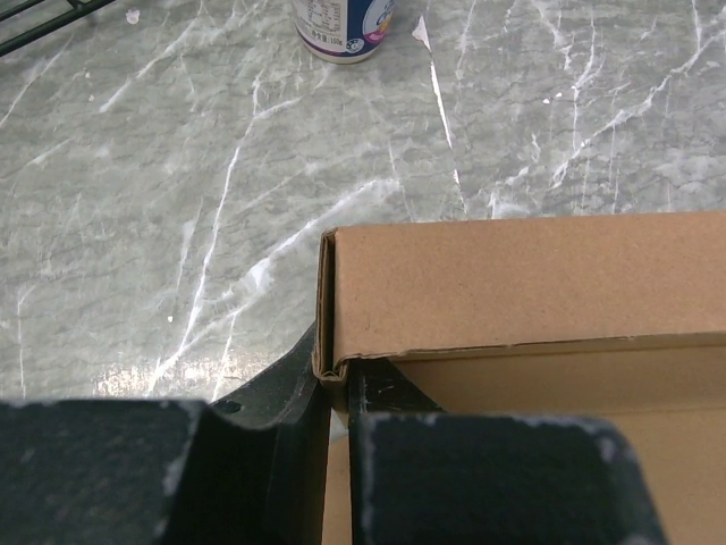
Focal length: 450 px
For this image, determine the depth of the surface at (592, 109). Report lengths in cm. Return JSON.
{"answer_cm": 27.8}

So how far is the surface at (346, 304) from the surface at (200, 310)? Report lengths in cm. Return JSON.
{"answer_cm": 13.3}

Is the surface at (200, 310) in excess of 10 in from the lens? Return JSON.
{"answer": false}

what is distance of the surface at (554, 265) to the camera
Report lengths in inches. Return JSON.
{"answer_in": 4.2}

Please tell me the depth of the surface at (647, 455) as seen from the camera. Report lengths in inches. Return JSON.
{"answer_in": 8.3}

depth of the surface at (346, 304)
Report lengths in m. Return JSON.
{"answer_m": 0.105}

